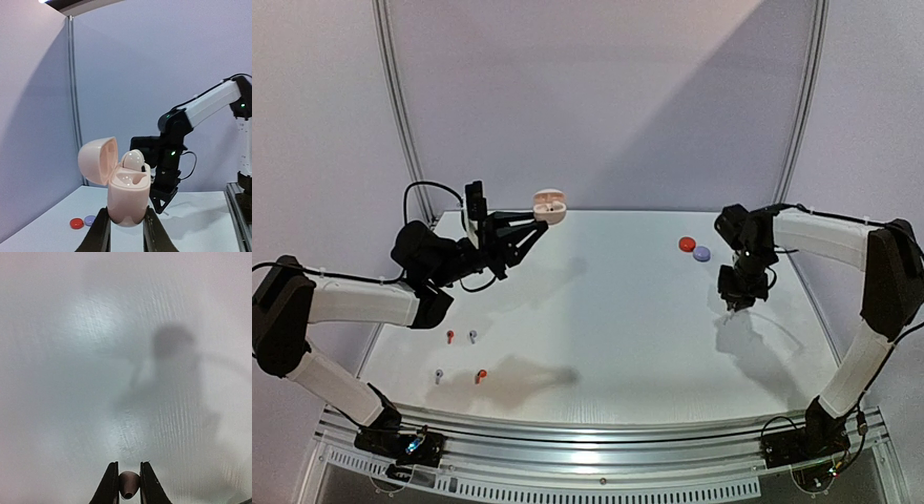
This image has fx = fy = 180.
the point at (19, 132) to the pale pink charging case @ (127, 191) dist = 63.2 cm
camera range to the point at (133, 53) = 78.2 cm
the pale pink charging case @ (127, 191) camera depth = 7.7 cm
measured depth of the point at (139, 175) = 8.9 cm
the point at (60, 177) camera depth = 77.8 cm
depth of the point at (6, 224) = 45.6 cm
